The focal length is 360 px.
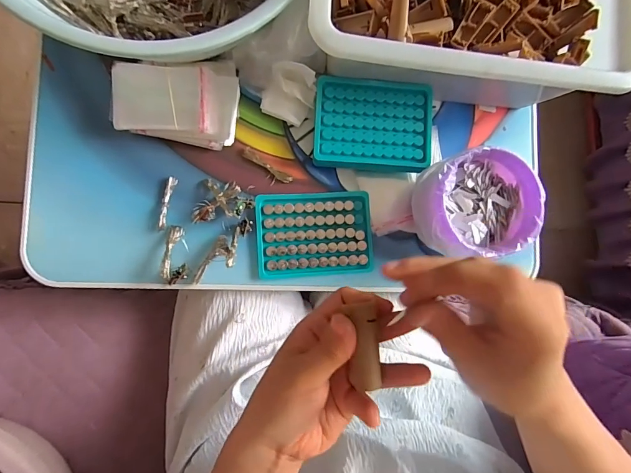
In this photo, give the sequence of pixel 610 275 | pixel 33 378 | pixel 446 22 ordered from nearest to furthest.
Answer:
pixel 446 22, pixel 33 378, pixel 610 275

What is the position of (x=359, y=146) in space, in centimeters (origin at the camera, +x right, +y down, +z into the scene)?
(4.9, -10.0, 39.6)

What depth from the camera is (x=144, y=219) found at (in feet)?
1.29

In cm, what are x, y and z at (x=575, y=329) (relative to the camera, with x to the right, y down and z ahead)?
(38.6, 13.8, 53.0)

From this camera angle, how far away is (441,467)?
11.75 inches

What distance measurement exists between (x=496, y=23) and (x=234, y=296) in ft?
1.29

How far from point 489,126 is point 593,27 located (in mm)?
131

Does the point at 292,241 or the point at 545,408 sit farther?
the point at 292,241

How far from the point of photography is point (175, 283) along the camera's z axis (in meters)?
0.39

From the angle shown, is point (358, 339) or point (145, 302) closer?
point (358, 339)

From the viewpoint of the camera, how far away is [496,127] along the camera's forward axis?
0.45m

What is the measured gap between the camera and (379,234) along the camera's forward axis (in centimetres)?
41.7

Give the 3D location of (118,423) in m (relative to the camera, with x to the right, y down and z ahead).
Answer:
(-0.237, 0.225, 0.429)

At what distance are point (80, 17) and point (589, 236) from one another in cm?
117.0

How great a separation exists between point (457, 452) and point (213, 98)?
17.28 inches

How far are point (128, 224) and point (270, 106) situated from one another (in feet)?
0.67

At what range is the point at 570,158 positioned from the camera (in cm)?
96.7

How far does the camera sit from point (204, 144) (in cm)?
38.9

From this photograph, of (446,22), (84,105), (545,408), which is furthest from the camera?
(84,105)

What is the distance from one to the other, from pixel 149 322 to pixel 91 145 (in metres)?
0.23

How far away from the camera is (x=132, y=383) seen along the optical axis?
0.44 meters

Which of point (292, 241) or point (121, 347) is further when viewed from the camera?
point (121, 347)

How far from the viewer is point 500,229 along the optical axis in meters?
0.37
